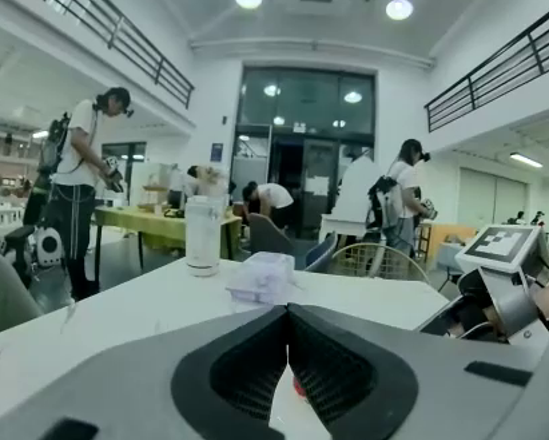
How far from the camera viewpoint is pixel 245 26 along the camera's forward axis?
378.2cm

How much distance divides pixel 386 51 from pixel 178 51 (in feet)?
17.48

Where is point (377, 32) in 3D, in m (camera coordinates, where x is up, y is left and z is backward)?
(4.589, -2.525, -3.466)

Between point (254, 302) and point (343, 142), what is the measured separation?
17.650 ft

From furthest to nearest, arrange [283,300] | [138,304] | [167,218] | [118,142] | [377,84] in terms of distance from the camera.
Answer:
1. [118,142]
2. [377,84]
3. [167,218]
4. [283,300]
5. [138,304]

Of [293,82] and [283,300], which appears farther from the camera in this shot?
[293,82]

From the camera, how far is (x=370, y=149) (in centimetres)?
486.2

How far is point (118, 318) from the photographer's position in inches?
10.19

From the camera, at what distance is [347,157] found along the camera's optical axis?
4954 mm

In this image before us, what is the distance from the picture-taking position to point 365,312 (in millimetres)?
366

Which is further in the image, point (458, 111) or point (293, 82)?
point (293, 82)

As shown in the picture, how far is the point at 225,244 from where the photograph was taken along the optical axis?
198.7 cm

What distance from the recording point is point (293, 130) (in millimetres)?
5011

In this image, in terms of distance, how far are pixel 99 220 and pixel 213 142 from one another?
393.7 cm

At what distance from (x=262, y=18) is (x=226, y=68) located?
165.3 centimetres

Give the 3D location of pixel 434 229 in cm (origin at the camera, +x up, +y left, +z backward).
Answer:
(-25.7, -358.4, -382.0)

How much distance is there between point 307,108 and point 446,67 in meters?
3.85

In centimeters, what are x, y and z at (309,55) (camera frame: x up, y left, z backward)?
(436.0, -90.5, -436.1)

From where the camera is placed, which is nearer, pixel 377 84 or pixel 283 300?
pixel 283 300

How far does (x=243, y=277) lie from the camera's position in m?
0.37

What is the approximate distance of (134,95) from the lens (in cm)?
276.5

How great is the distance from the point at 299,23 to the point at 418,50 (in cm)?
324.7

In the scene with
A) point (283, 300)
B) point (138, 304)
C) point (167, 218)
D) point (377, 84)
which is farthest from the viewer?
point (377, 84)
